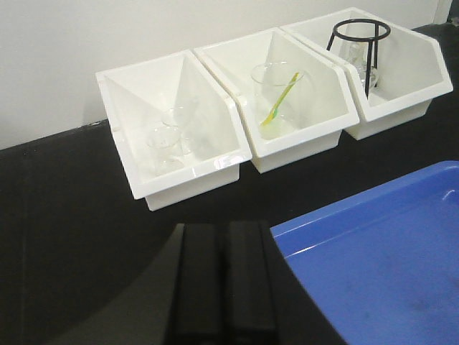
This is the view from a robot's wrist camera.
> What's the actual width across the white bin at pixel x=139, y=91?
15.4 centimeters
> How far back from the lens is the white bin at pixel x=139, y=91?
58.8 centimeters
